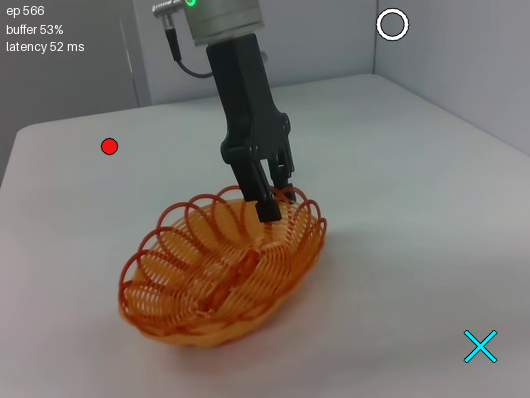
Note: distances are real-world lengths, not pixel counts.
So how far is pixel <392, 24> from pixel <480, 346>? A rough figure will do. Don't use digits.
sixty centimetres
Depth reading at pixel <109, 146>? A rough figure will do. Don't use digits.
sixty-eight centimetres
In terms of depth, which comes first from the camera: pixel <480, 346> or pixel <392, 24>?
pixel <480, 346>
